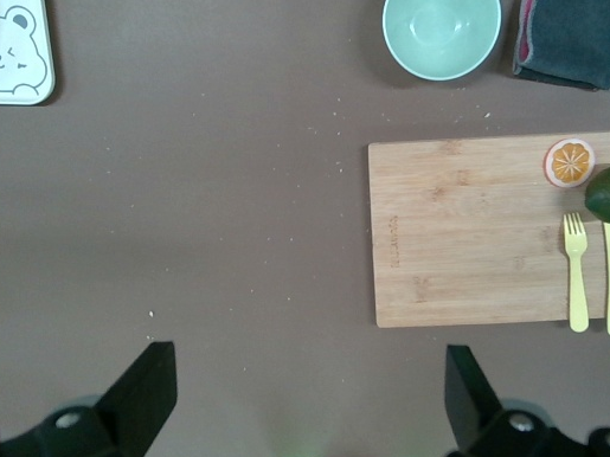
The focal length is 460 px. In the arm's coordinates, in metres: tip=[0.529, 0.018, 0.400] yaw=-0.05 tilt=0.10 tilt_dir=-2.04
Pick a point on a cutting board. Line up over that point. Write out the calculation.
Cutting board: pixel (467, 211)
Where the gripper would land: (347, 168)
Error right in the picture ≈ 0.144 m
Error up in the picture ≈ -0.049 m
Picture right, in the arm's axes = (cos(yaw), sin(yaw)) = (cos(-0.05), sin(-0.05)) = (0.999, -0.050)
Picture up, in the arm's axes = (-sin(yaw), cos(yaw)) = (0.050, 0.999)
Move = error right × picture right + error up × picture up = 0.144 × (0.999, -0.050) + (-0.049) × (0.050, 0.999) = (0.141, -0.056) m
Goal = tip + move = (0.529, 0.018) + (0.141, -0.056) = (0.670, -0.038) m
Length of the move = √(0.141² + (-0.056)²) = 0.152 m
Lined up to begin with (within 0.02 m)? 0.152 ≥ 0.02, so no
